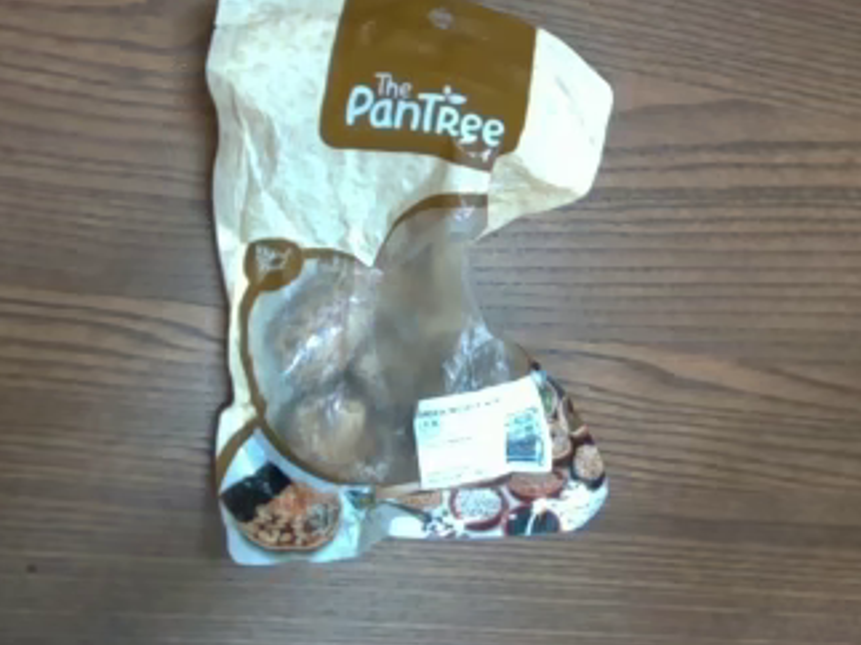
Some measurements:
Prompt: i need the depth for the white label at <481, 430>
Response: The white label at <481, 430> sits about 30.6 centimeters away.

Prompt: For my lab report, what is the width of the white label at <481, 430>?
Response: About 3.1 centimeters.

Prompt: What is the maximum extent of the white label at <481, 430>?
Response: I'd say 4.7 centimeters.

